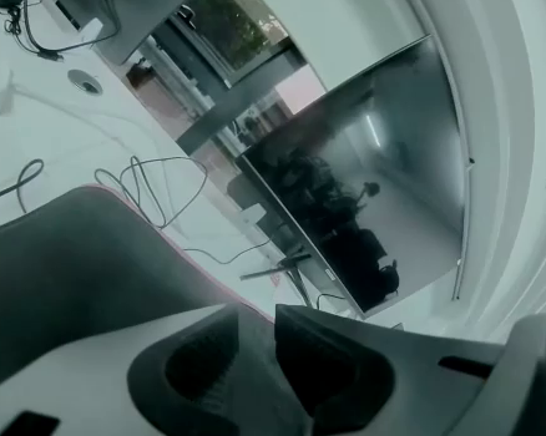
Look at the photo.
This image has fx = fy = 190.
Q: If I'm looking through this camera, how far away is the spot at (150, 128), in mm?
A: 302
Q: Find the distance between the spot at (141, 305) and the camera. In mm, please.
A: 130
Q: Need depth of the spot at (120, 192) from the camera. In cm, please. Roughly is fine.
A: 17
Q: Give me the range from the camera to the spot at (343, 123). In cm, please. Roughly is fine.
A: 24
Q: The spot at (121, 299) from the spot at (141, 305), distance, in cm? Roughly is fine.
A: 2
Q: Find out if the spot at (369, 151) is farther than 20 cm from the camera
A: Yes.
